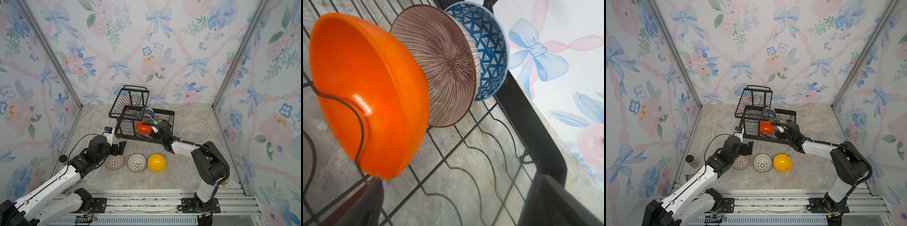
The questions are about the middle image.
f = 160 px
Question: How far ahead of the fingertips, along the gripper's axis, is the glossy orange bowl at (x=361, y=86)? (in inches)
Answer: around 2.8 inches

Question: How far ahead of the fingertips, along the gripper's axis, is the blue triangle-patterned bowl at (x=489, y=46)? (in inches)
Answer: around 5.0 inches

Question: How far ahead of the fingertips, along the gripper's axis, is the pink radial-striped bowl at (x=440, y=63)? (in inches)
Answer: around 5.5 inches

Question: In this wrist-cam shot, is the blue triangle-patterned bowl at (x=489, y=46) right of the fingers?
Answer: yes

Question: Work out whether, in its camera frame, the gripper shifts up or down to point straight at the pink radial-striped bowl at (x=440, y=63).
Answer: up

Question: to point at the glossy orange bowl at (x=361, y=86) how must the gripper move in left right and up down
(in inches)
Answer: left: 3.4 inches / up: 1.0 inches

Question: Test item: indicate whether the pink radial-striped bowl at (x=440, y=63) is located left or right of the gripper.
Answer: left

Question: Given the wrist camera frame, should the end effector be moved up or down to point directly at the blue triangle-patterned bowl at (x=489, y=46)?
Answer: up

